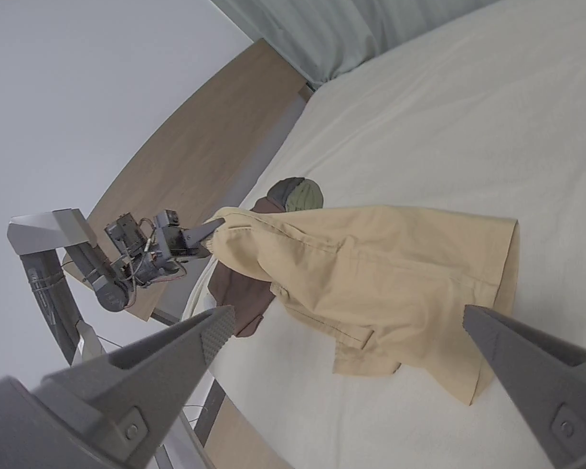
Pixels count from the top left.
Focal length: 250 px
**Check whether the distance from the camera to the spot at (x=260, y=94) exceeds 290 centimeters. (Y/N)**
N.

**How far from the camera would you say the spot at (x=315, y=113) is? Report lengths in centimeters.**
108.8 centimeters.

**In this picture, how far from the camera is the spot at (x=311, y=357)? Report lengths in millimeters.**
413 millimeters.

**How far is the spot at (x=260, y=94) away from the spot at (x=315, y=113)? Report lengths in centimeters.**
34.8 centimeters.

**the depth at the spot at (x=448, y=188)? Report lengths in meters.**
0.351 meters.

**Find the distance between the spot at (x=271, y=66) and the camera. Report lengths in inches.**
48.1 inches.

